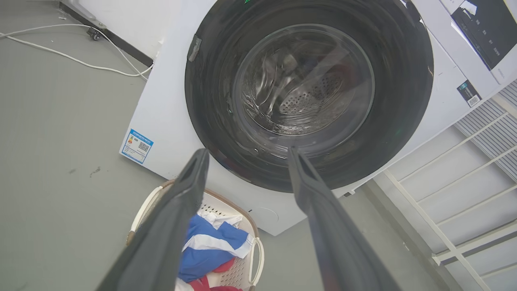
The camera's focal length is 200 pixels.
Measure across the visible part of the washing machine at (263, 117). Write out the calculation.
Real size ≈ 78.5 cm
Endpoints: (132, 117), (461, 117)
Size in the image = 461 − 132 = 329 px
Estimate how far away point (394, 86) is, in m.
0.375
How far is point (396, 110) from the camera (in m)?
0.396
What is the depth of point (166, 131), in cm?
52.2
